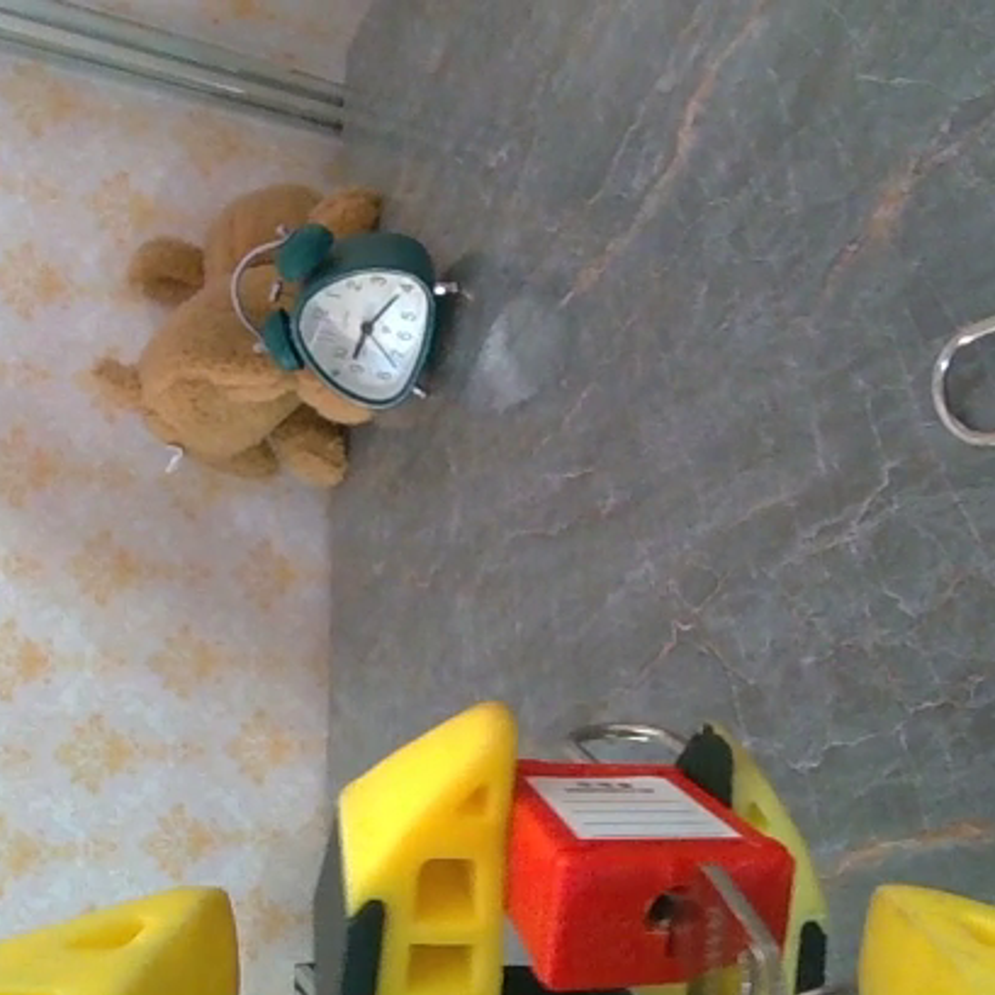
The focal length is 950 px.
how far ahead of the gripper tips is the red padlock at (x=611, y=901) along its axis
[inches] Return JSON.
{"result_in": 1.2}

